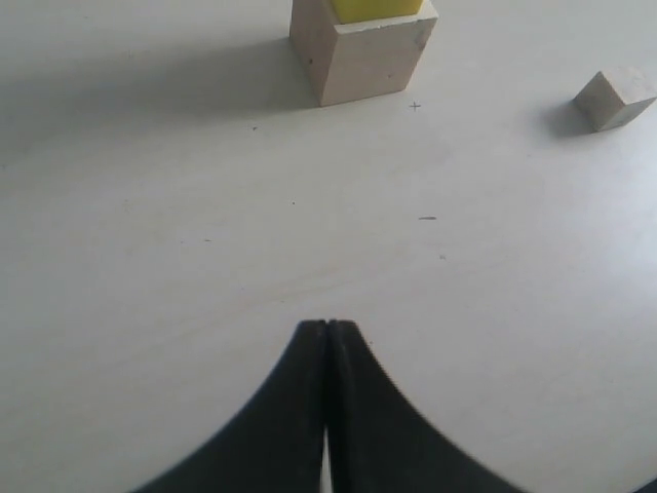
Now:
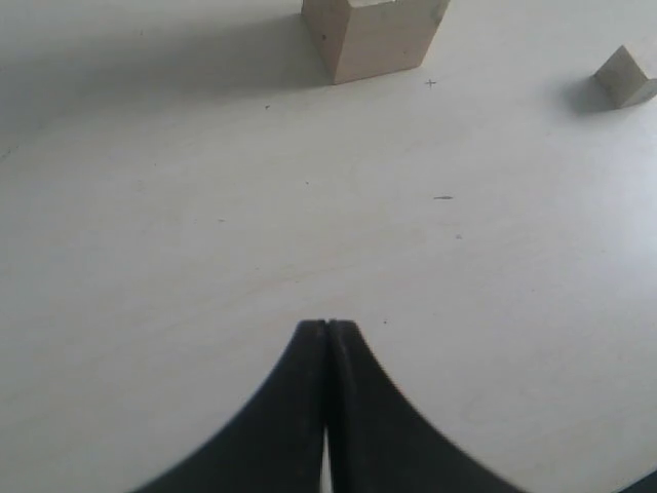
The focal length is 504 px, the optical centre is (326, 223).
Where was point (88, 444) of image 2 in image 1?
[68, 469]
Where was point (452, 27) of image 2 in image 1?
[435, 52]
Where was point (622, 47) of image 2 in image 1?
[600, 73]
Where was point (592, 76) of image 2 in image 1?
[571, 101]
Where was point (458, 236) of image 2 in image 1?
[442, 257]
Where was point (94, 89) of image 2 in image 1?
[82, 110]
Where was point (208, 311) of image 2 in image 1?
[193, 333]
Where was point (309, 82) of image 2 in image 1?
[296, 105]
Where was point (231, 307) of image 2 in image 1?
[216, 328]
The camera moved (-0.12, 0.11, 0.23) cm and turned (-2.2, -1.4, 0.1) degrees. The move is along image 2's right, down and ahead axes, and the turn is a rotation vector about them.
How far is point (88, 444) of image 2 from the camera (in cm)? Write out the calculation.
Match in image 1: (68, 469)
Lens distortion: small
Corrected for the turn = (68, 469) rotated by (2.2, 1.4, -0.1) degrees = (88, 443)
Shift in y = 443 - 444 = -1 px, too small to triangulate
Depth ~ 28.3 cm
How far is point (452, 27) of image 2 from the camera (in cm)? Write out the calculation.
Match in image 1: (435, 52)
Lens distortion: small
Corrected for the turn = (435, 52) rotated by (2.2, 1.4, -0.1) degrees = (449, 29)
Shift in x = 449 - 452 = -3 px, too small to triangulate
Depth ~ 44.4 cm
